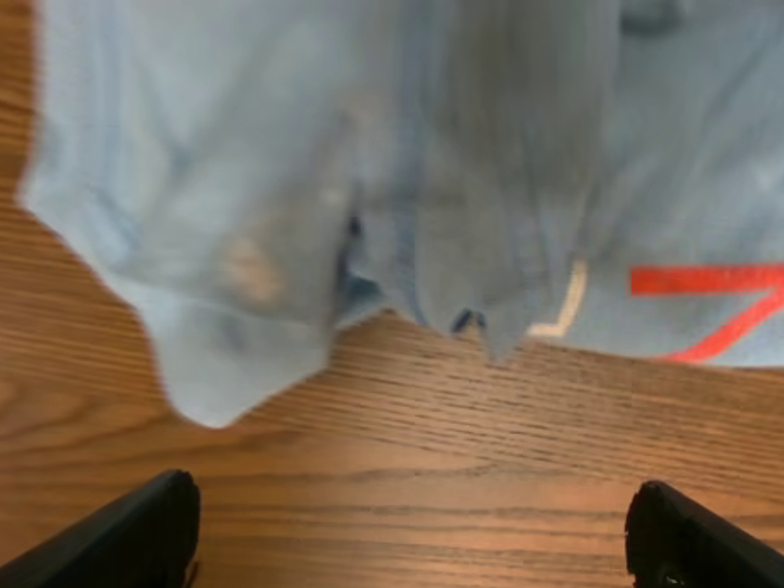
With respect to the gripper tips, the lateral displacement of the cloth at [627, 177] is 56 mm to the right.
Looking through the camera, the cloth is about 145 mm away.
Aiming the end effector at the cloth requires, in the camera image, a move up.
